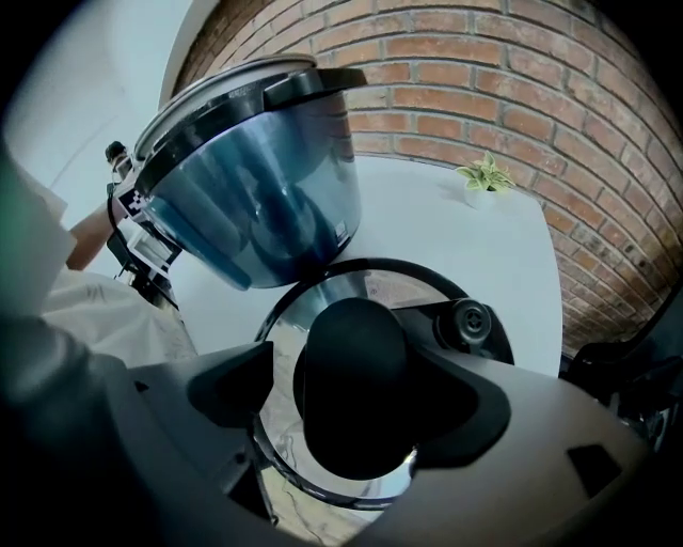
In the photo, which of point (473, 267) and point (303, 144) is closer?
point (303, 144)

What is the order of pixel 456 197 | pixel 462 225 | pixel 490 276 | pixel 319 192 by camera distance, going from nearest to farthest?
pixel 319 192 → pixel 490 276 → pixel 462 225 → pixel 456 197

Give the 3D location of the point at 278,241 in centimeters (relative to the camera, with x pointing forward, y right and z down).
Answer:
(14.2, -5.8, -2.3)

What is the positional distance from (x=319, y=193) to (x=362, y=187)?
212 millimetres

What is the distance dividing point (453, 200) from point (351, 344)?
0.30 meters

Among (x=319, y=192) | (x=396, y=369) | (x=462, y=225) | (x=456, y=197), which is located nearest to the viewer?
(x=396, y=369)

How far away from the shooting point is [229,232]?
0.389ft

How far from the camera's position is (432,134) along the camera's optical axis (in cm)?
27.6

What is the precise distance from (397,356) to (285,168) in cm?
14.8

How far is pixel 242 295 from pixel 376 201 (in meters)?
0.27

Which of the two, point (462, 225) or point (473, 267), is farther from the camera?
point (462, 225)

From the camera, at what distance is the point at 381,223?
9.49 inches

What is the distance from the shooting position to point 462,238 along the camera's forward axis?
7.73 inches

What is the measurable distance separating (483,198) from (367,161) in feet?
0.97

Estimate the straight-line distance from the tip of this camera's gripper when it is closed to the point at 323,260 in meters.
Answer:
0.10

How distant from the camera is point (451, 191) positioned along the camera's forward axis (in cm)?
26.1

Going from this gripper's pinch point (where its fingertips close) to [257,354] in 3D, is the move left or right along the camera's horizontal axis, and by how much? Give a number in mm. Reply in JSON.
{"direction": "left", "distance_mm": 45}

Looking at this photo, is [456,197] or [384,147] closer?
[456,197]

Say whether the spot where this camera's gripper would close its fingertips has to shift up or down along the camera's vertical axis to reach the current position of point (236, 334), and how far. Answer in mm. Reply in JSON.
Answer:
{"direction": "down", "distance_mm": 38}

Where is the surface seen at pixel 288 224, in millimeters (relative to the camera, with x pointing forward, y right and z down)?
(135, -46, -37)

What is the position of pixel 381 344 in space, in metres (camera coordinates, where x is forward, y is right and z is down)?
(0.093, 0.025, 0.048)

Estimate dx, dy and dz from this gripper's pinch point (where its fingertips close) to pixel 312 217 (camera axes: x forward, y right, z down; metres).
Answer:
(0.037, -0.020, -0.099)

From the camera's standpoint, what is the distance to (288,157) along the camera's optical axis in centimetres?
10.0

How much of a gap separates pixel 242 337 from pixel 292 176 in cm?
19.8

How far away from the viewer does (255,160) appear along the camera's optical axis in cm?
8.9

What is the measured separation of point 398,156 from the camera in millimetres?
365

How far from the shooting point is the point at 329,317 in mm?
102
